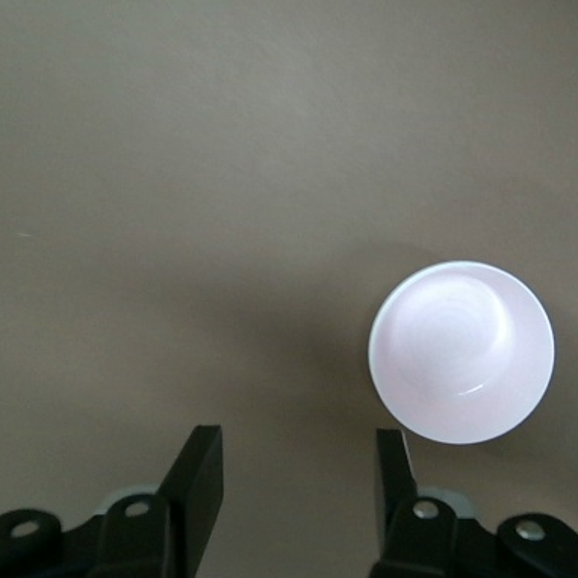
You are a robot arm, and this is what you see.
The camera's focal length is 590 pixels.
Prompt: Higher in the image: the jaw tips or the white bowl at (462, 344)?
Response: The white bowl at (462, 344).

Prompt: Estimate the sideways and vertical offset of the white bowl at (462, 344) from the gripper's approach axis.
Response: 99 mm right, 34 mm down.

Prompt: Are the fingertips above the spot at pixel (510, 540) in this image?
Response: Yes.

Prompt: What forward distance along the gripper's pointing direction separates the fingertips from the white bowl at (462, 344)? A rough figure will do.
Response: About 242 mm.

